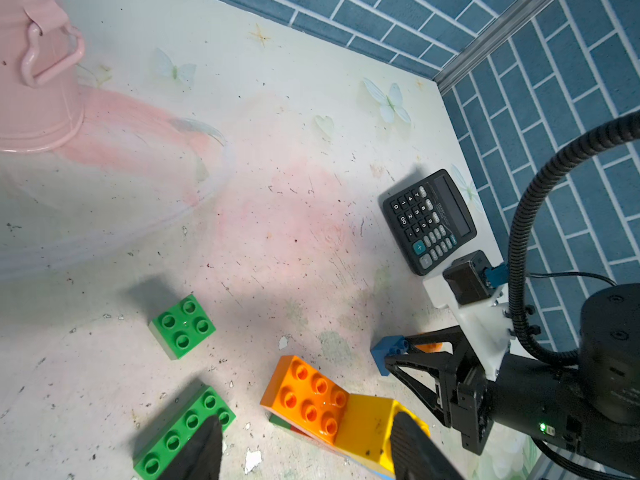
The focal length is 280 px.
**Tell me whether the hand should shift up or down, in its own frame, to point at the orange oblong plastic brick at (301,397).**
Down

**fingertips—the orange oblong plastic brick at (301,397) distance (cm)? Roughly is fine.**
8 centimetres

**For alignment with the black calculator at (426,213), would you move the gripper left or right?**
Right

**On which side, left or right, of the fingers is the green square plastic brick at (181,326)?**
Left

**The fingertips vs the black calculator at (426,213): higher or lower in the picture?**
Lower

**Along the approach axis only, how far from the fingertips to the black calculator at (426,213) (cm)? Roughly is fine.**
35 centimetres

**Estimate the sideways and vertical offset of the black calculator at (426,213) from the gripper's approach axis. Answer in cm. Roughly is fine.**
Right 18 centimetres, then down 5 centimetres

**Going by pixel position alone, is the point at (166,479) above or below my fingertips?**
Below

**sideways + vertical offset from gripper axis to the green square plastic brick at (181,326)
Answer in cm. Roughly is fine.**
Left 9 centimetres, then down 4 centimetres

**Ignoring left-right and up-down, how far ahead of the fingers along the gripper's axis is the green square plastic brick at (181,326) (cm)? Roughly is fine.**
9 centimetres

